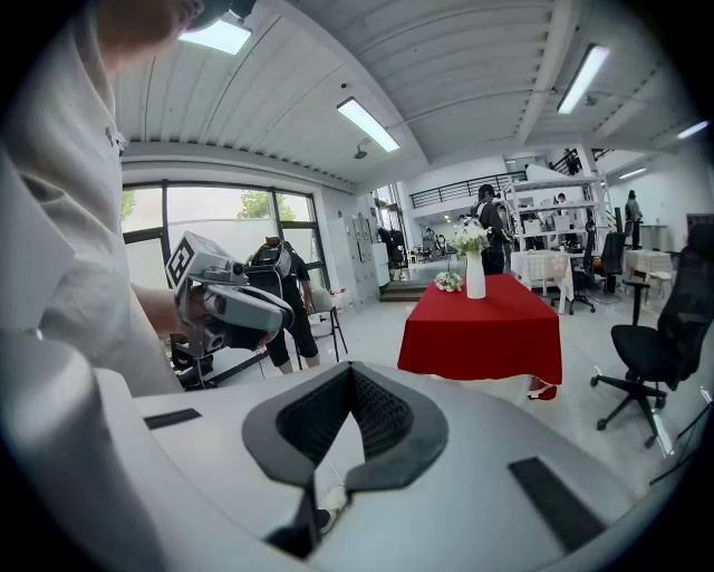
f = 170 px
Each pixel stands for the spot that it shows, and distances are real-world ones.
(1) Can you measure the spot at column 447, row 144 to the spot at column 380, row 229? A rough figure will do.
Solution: Roughly 248 centimetres.
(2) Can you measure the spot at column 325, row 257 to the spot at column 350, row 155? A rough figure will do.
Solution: Roughly 207 centimetres.
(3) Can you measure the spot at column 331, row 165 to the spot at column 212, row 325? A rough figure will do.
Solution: Roughly 359 centimetres.
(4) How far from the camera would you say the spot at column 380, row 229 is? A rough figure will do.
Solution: 431 centimetres, roughly.
